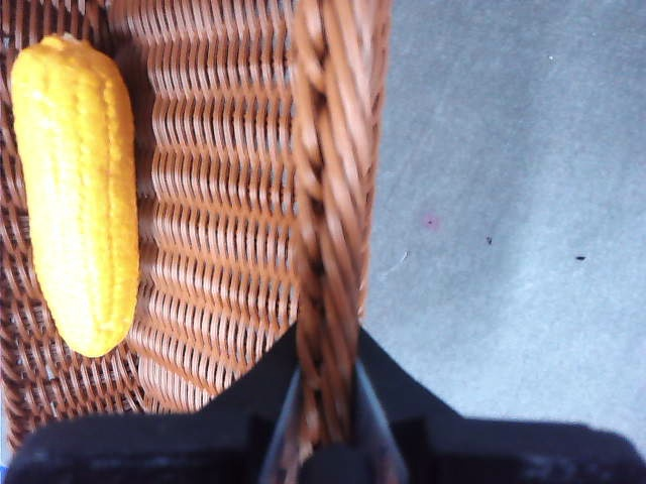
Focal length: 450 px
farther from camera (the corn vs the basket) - the corn
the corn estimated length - 13.6 centimeters
